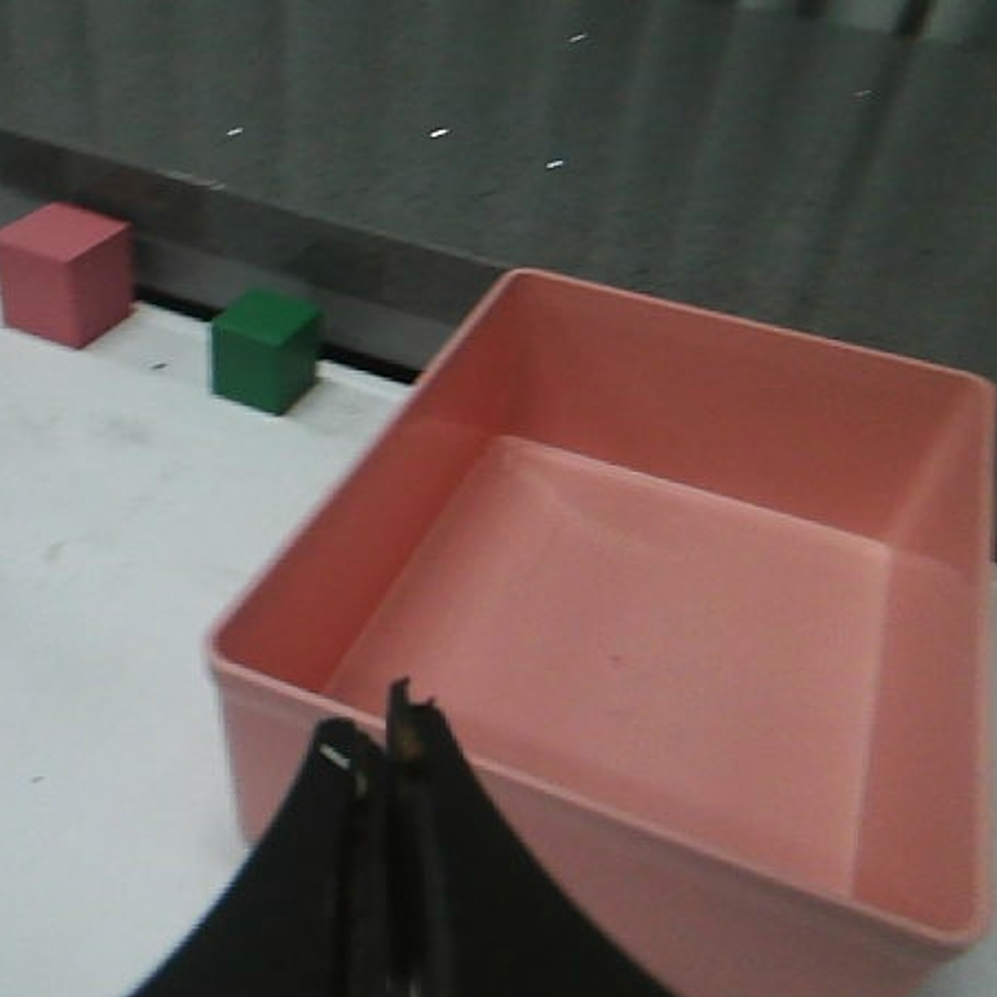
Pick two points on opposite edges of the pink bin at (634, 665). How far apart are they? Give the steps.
Actual size ≈ 23.8 cm
Opposite edges: (265, 572), (988, 742)
Apparent size = √((988 - 265)² + (742 - 572)²) = 743 px
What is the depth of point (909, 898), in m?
0.34
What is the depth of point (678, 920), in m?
0.33
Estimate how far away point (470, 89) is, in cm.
77.0
